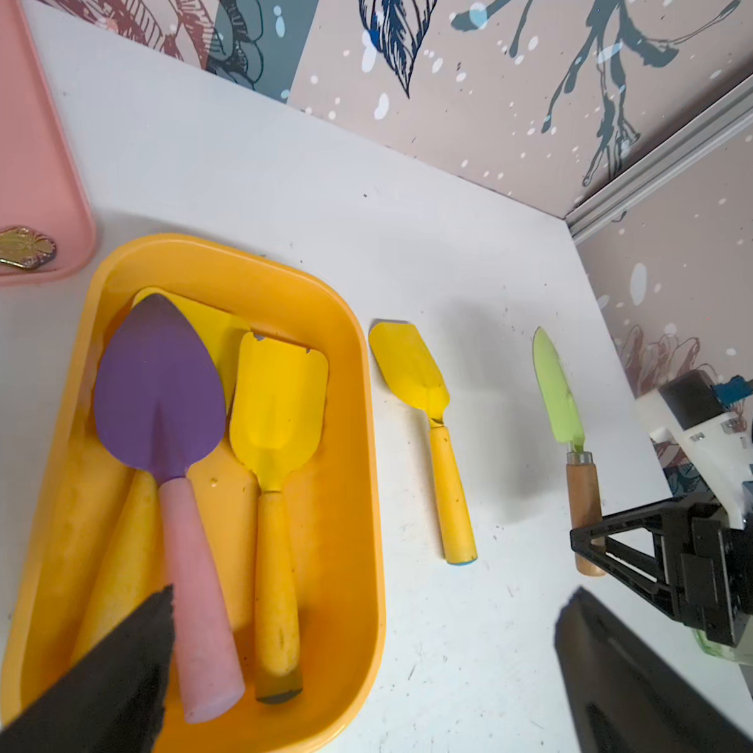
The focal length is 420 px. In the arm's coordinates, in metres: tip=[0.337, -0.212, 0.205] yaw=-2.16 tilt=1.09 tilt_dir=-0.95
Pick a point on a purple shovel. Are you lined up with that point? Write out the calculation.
Purple shovel: at (160, 384)
Spot straight below the gripper: (207, 613)
Offset right in the picture ~ -0.040 m
Offset up in the picture ~ 0.112 m
Picture right, in the arm's axes = (cos(yaw), sin(yaw)) = (cos(-2.16), sin(-2.16)) = (-0.556, -0.831)
Picture up, in the arm's axes = (-sin(yaw), cos(yaw)) = (0.831, -0.556)
Move = offset right * picture right + offset up * picture up = -0.040 * (-0.556, -0.831) + 0.112 * (0.831, -0.556) = (0.115, -0.029) m
New position = tip + move = (0.337, -0.212) + (0.115, -0.029) = (0.452, -0.241) m
Distance to move = sqrt(0.115**2 + (-0.029)**2) = 0.119 m
Lined up (within 0.02 m)? 0.119 >= 0.02, so no
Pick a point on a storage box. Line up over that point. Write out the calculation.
Storage box: at (363, 470)
Spot straight below the gripper: (207, 613)
Offset right in the picture ~ 0.081 m
Offset up in the picture ~ 0.075 m
Picture right, in the arm's axes = (cos(yaw), sin(yaw)) = (cos(-2.16), sin(-2.16)) = (-0.556, -0.831)
Picture up, in the arm's axes = (-sin(yaw), cos(yaw)) = (0.831, -0.556)
Move = offset right * picture right + offset up * picture up = 0.081 * (-0.556, -0.831) + 0.075 * (0.831, -0.556) = (0.017, -0.109) m
New position = tip + move = (0.337, -0.212) + (0.017, -0.109) = (0.354, -0.321) m
Distance to move = sqrt(0.017**2 + (-0.109)**2) = 0.110 m
Lined up to begin with (within 0.02 m)? 0.110 >= 0.02, so no
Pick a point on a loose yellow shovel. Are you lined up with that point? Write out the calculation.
Loose yellow shovel: at (411, 368)
Spot straight below the gripper: (207, 613)
Offset right in the picture ~ 0.147 m
Offset up in the picture ~ 0.175 m
Picture right, in the arm's axes = (cos(yaw), sin(yaw)) = (cos(-2.16), sin(-2.16)) = (-0.556, -0.831)
Picture up, in the arm's axes = (-sin(yaw), cos(yaw)) = (0.831, -0.556)
Move = offset right * picture right + offset up * picture up = 0.147 * (-0.556, -0.831) + 0.175 * (0.831, -0.556) = (0.064, -0.219) m
New position = tip + move = (0.337, -0.212) + (0.064, -0.219) = (0.401, -0.431) m
Distance to move = sqrt(0.064**2 + (-0.219)**2) = 0.228 m
Lined up (within 0.02 m)? 0.228 >= 0.02, so no
